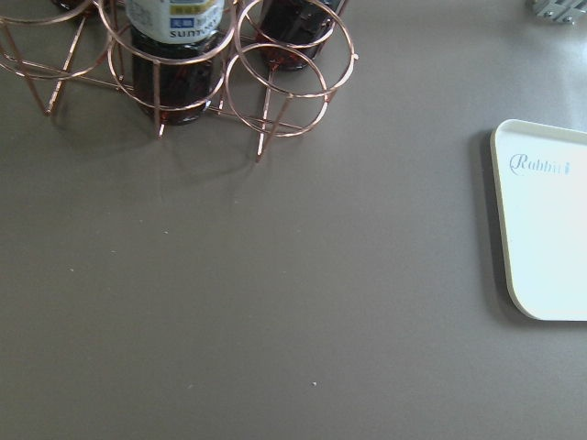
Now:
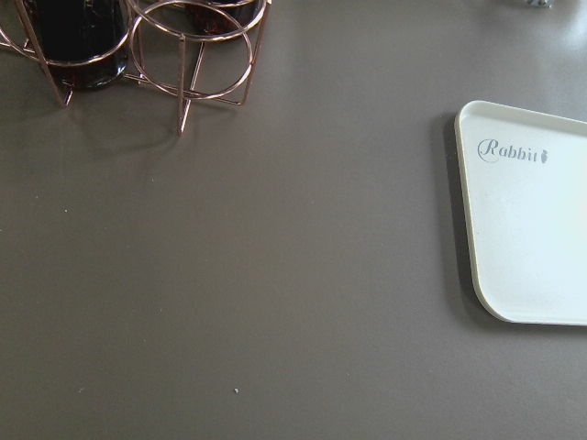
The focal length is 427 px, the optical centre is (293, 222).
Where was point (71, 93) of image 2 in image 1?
[163, 125]
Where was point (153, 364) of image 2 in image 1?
[249, 362]
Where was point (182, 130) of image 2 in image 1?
[259, 157]
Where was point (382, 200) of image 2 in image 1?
[428, 213]
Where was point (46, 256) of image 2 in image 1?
[155, 272]
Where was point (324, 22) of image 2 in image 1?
[373, 47]
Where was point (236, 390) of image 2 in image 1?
[314, 384]
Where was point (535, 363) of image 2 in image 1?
[558, 354]
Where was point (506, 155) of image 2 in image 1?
[534, 168]
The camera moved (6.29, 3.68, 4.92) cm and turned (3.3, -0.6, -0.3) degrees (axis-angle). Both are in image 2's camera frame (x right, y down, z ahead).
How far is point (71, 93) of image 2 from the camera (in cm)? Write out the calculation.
Same point in image 1: (163, 125)
Lens distortion: small
Corrected for the turn = (163, 125) rotated by (-3.3, 0.6, 0.3) degrees = (170, 150)
Parallax in x = 170 - 71 = 99 px
Pixels from centre = 170 - 293 = -123 px
Depth = (focal length * move right - pixels from centre * move ahead) / parallax = (427 * 6.29 - (-123) * 4.92) / 99 = (2685.83 - (-605.16)) / 99 = 3290.99 / 99 = 33.2 cm
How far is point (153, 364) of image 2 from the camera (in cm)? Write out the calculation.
Same point in image 1: (249, 362)
Lens distortion: small
Corrected for the turn = (249, 362) rotated by (-3.3, 0.6, 0.3) degrees = (252, 389)
Parallax in x = 252 - 153 = 99 px
Pixels from centre = 252 - 293 = -41 px
Depth = (focal length * move right - pixels from centre * move ahead) / parallax = (427 * 6.29 - (-41) * 4.92) / 99 = (2685.83 - (-201.72)) / 99 = 2887.55 / 99 = 29.2 cm
